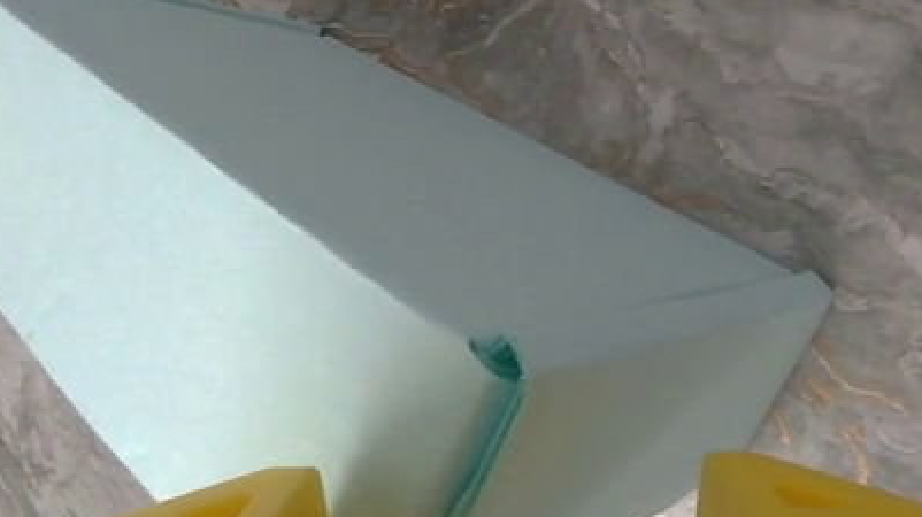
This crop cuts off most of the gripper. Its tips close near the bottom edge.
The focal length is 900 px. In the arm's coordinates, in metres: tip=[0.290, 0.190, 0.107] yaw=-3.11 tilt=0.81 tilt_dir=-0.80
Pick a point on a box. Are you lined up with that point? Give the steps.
Box: pixel (224, 205)
Spot straight below the gripper: (512, 499)
Error right in the image ≈ -0.038 m
Error up in the image ≈ 0.033 m
Image right, in the arm's axes = (cos(yaw), sin(yaw)) = (cos(-3.11), sin(-3.11)) = (-1.000, -0.032)
Image up, in the arm's axes = (-sin(yaw), cos(yaw)) = (0.032, -1.000)
Move = error right * image right + error up * image up = -0.038 * (-1.000, -0.032) + 0.033 * (0.032, -1.000) = (0.039, -0.032) m
New position = tip + move = (0.290, 0.190) + (0.039, -0.032) = (0.329, 0.158) m
Distance to move = sqrt(0.039^2 + (-0.032)^2) = 0.050 m
Lined up (within 0.02 m)? 0.050 >= 0.02, so no
